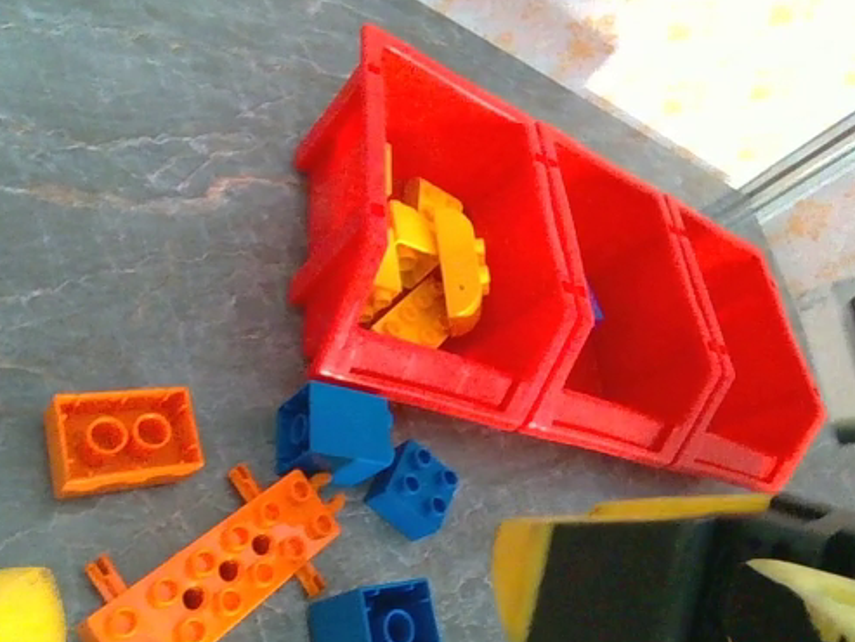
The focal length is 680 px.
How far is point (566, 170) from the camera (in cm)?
42.6
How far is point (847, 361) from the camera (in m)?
0.164
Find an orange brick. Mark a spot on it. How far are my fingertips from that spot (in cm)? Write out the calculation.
Where the fingertips would meet: pixel (390, 599), depth ~ 9.4 cm
Orange brick: pixel (125, 439), depth ~ 23.9 cm
Forward = object depth - fingertip depth = 23.9 - 9.4 = 14.5 cm
Right of the fingertips ~ -9.1 cm
Down from the fingertips ~ -0.2 cm
Total distance = sqrt(forward**2 + right**2 + down**2) = sqrt(14.5**2 + (-9.1)**2 + (-0.2)**2) = 17.1 cm
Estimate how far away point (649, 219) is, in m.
0.451
